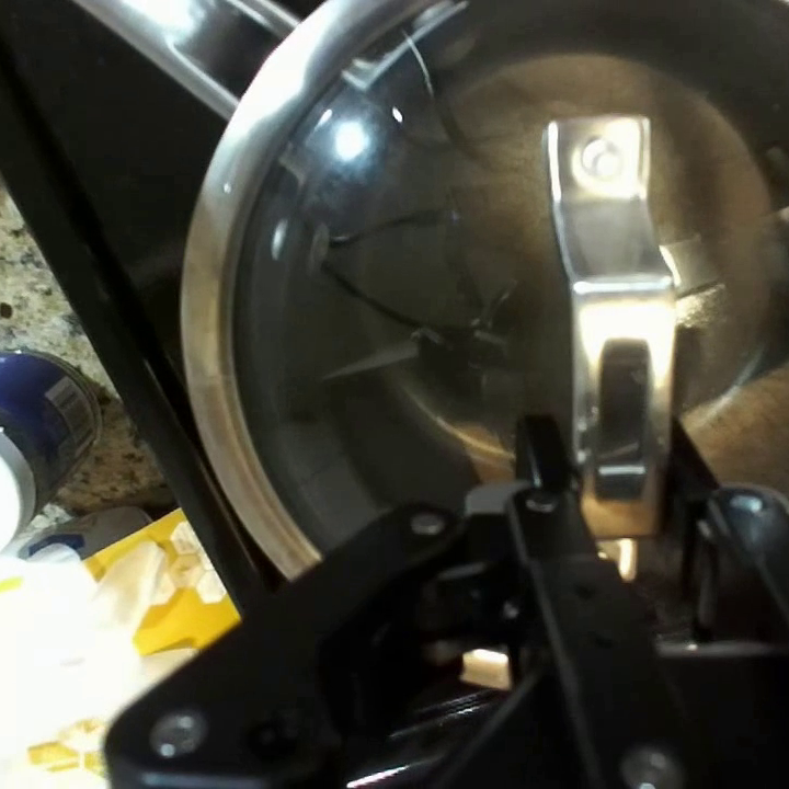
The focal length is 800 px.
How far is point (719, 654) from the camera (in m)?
0.10
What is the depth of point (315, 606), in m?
0.10
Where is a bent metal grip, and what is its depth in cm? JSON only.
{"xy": [612, 248], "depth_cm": 14.3}
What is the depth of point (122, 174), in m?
0.29
